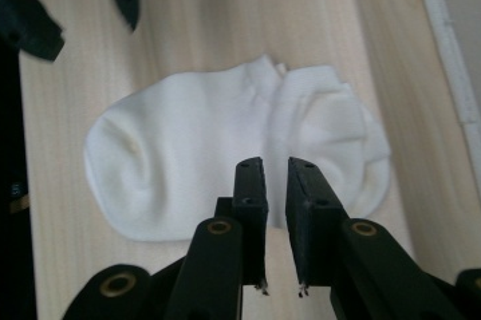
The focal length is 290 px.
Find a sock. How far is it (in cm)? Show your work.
Location: (182, 165)
Endpoints: (84, 166), (382, 127)
Size in pixels = sqrt((382 - 84)^2 + (166 - 127)^2) = 301 px
Actual size: about 16.6 cm
Depth = focal length * actual size / size in pixels = 290 * 16.6 / 301 = 16.0 cm
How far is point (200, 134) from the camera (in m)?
0.16
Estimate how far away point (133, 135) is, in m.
0.17
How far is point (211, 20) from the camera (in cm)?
17.3
